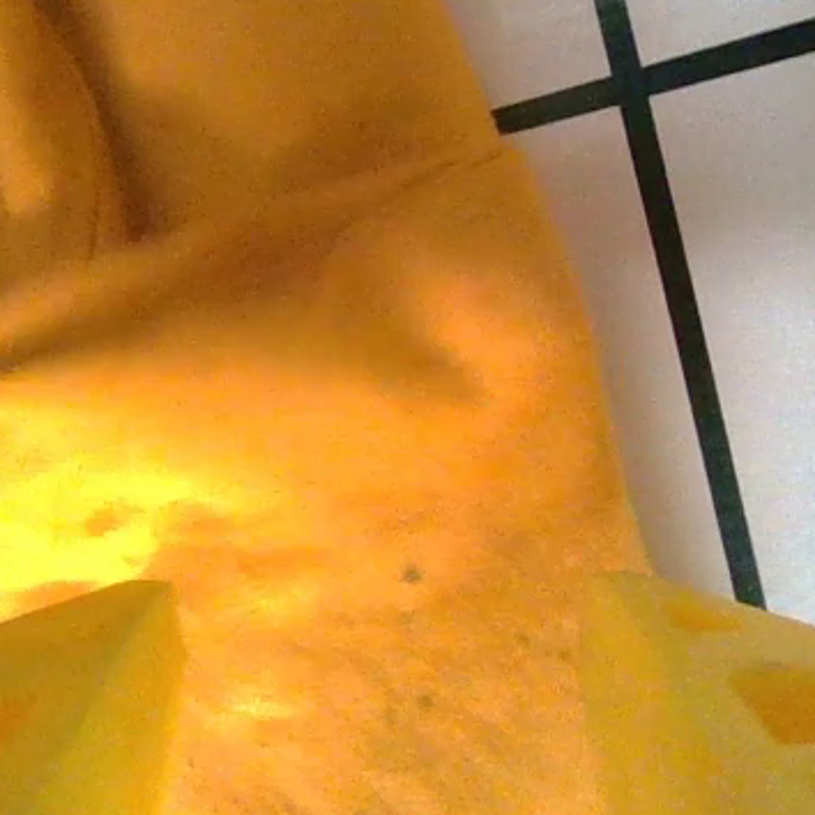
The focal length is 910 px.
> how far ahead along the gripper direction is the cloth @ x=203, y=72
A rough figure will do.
3 in.
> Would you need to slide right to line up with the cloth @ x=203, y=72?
No.
